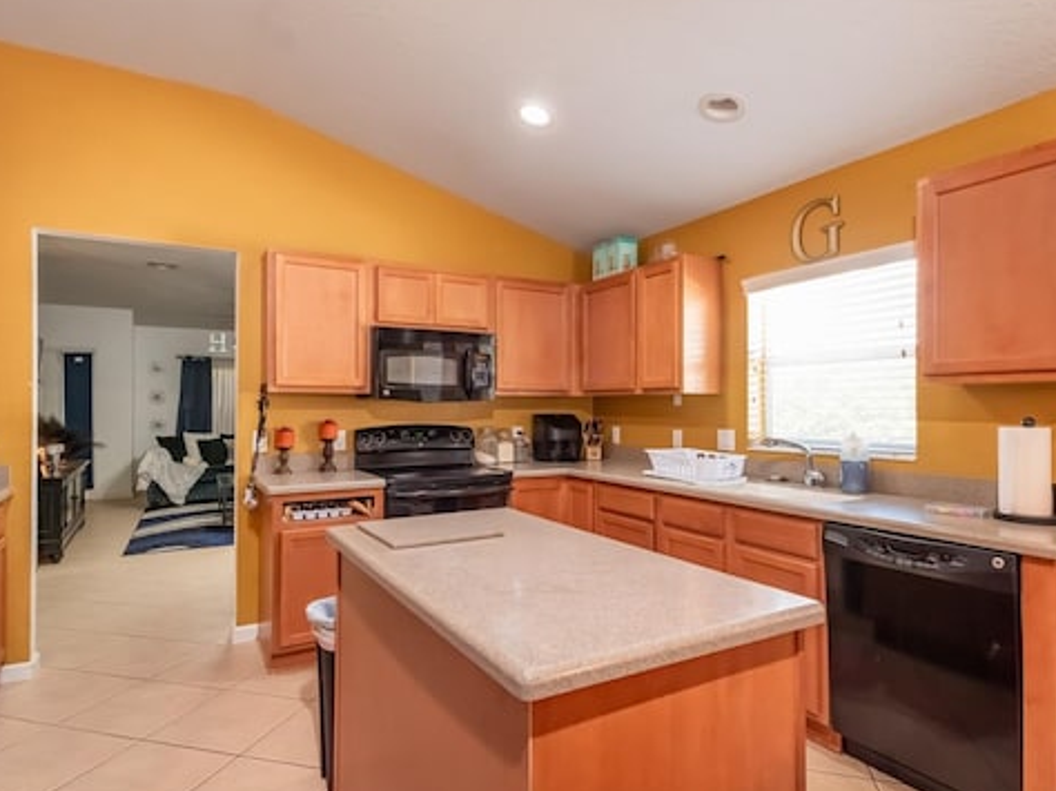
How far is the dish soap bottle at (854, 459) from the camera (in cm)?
284.6
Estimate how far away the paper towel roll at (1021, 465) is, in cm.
215.0
